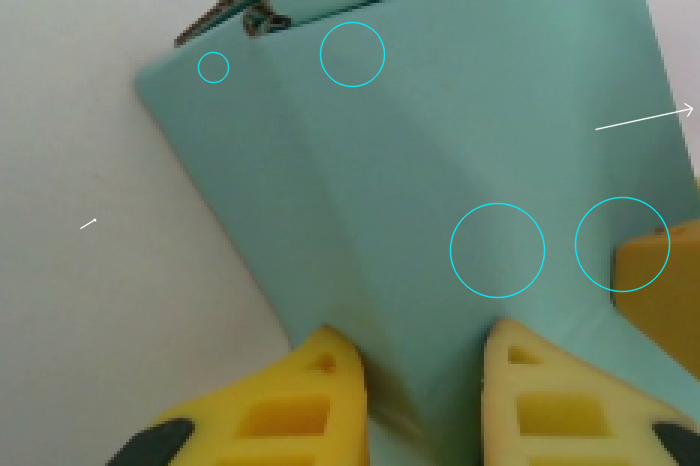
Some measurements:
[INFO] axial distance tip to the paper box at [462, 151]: 12 mm.
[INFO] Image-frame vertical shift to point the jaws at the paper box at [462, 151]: Up.
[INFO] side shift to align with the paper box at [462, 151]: 6 mm right.
